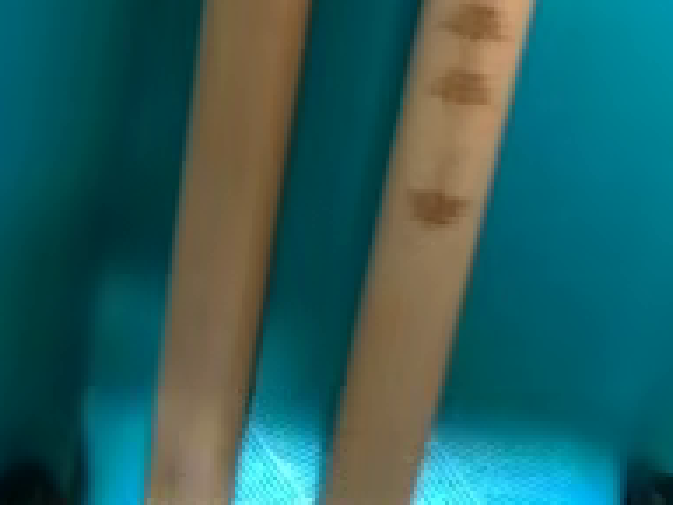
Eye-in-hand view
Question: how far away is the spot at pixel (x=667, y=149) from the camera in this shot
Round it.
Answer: Seen from the camera, the spot at pixel (x=667, y=149) lies at a depth of 9 cm.

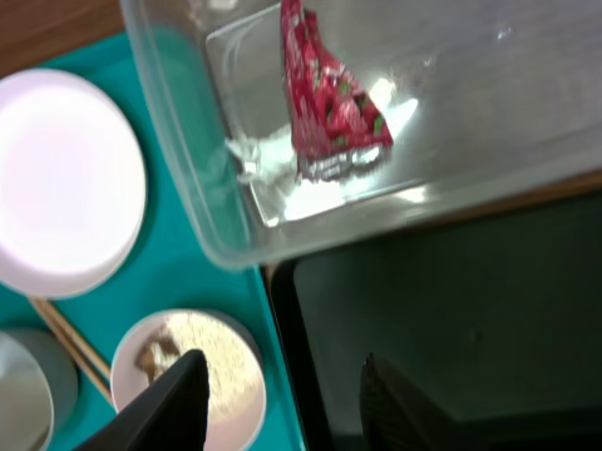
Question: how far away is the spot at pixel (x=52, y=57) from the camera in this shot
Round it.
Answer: Seen from the camera, the spot at pixel (x=52, y=57) lies at a depth of 34 cm.

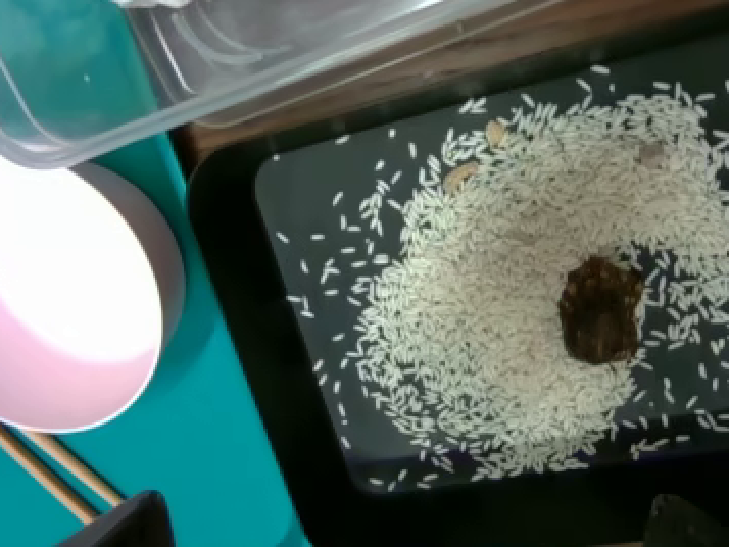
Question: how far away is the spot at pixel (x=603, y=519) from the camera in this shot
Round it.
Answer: Seen from the camera, the spot at pixel (x=603, y=519) lies at a depth of 27 cm.

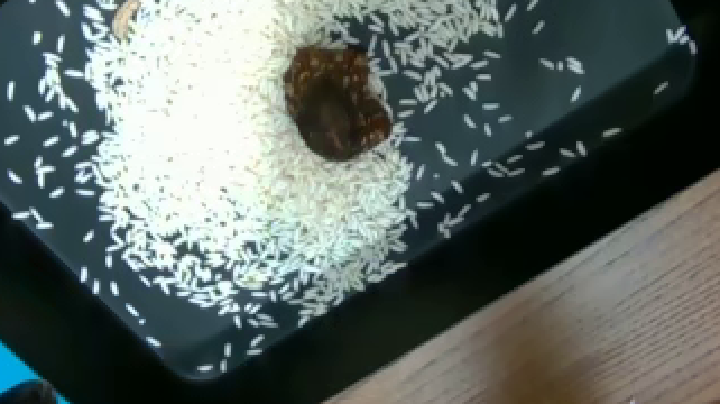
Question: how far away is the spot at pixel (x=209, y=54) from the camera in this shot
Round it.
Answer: Seen from the camera, the spot at pixel (x=209, y=54) lies at a depth of 26 cm.

